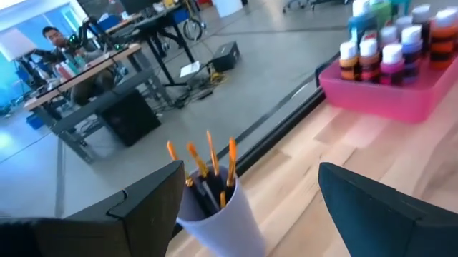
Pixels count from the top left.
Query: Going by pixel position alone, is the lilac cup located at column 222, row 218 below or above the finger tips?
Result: below
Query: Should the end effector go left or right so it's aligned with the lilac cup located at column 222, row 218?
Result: left
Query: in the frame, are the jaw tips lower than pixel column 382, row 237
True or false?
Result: false
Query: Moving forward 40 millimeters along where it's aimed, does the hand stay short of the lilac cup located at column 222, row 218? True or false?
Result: true
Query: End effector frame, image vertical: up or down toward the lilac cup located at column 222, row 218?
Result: down
